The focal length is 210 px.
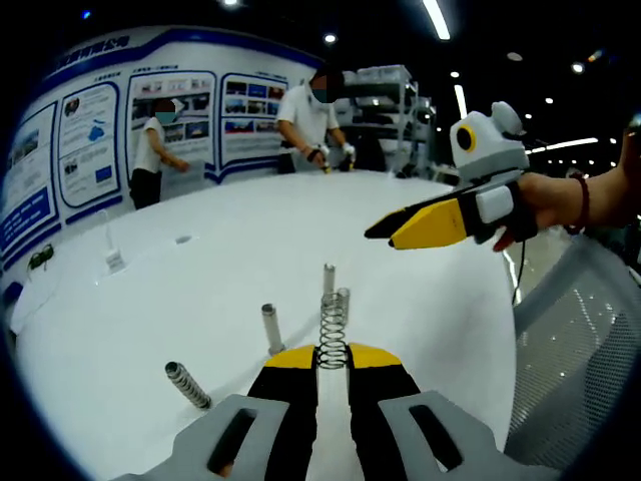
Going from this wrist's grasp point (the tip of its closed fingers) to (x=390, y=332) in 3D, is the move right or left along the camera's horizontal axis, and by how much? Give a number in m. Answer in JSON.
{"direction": "right", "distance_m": 0.066}

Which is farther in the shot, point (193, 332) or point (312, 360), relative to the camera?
point (193, 332)

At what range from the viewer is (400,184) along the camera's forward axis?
3.723ft

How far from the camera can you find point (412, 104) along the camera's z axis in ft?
8.244

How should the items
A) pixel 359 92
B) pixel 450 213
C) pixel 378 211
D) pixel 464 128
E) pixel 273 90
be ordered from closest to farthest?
pixel 450 213, pixel 464 128, pixel 378 211, pixel 273 90, pixel 359 92

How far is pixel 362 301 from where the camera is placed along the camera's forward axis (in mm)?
257

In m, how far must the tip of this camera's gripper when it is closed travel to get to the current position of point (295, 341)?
0.096

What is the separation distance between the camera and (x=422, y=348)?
18.5 centimetres

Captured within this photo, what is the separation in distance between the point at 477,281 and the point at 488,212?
24.2 centimetres

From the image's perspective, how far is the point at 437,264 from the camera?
0.340m

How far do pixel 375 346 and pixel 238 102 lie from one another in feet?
8.437

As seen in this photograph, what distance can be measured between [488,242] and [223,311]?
60.1 centimetres

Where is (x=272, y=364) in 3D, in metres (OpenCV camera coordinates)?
(-0.023, 0.052, 0.082)

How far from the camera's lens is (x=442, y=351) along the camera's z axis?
0.178 m

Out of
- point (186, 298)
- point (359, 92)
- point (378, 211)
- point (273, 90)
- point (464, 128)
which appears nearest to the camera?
point (464, 128)

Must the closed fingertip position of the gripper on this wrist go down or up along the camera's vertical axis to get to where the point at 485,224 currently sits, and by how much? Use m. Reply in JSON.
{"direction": "up", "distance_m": 0.073}

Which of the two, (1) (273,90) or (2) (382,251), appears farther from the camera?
(1) (273,90)

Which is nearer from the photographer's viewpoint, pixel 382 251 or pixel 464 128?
pixel 464 128

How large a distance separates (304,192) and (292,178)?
39.7cm

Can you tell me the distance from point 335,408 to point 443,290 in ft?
0.742

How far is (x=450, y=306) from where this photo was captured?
241mm

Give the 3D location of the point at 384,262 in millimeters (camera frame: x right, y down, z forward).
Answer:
(97, 27, 345)

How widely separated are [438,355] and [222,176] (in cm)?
244.7

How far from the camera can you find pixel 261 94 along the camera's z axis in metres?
2.002

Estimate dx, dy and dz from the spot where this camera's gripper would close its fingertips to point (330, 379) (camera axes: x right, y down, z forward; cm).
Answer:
(0.0, 5.8, 4.4)

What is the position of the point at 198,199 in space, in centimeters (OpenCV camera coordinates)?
(-51.5, -18.6, 73.6)

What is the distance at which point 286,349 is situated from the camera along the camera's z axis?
188 mm
